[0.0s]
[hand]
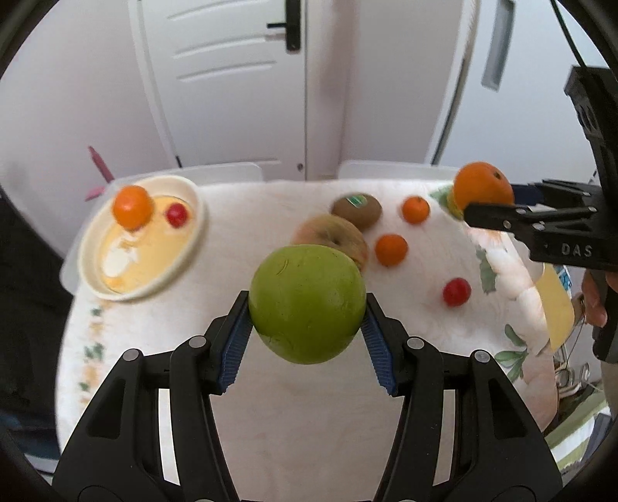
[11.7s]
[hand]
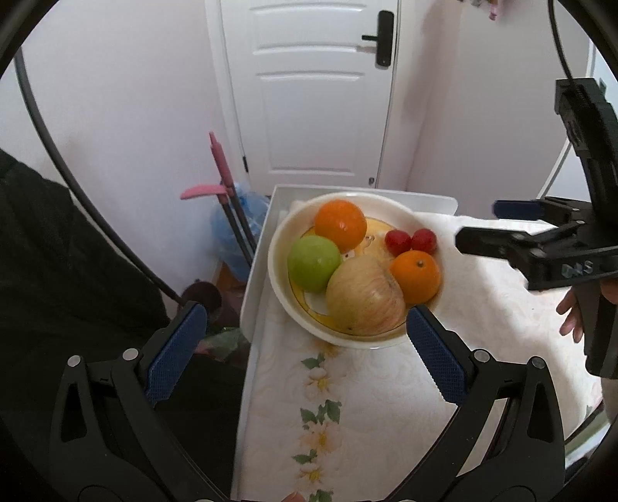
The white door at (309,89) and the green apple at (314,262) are 0.998 metres apart.
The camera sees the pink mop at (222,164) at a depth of 0.396 metres.
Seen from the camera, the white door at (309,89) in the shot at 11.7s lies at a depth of 0.935 metres.
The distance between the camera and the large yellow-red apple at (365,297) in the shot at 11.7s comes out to 0.172 metres.
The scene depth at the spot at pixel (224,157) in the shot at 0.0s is 1.244 metres.
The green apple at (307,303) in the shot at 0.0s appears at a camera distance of 0.086 metres.
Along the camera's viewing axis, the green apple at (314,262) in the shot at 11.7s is 0.219 metres out.
